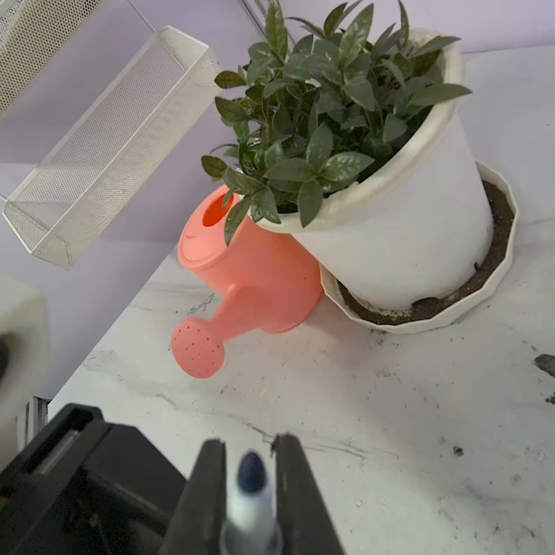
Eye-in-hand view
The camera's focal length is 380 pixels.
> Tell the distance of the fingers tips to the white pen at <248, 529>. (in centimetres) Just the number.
2.5
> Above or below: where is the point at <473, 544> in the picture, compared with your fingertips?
below
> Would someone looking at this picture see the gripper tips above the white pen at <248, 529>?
yes
